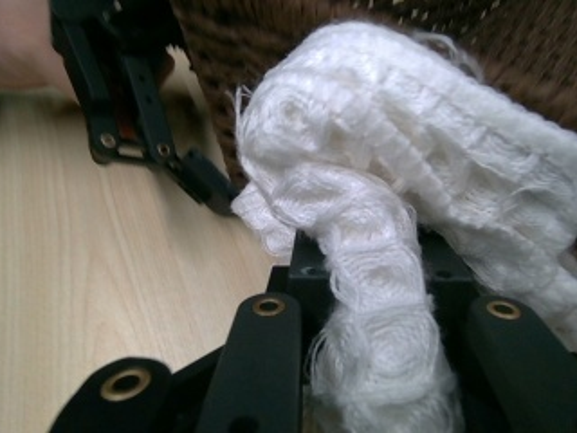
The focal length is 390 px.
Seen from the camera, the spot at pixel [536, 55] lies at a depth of 10.4 in.
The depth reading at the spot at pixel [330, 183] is 3.3 in.
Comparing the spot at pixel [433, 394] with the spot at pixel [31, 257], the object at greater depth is the spot at pixel [31, 257].
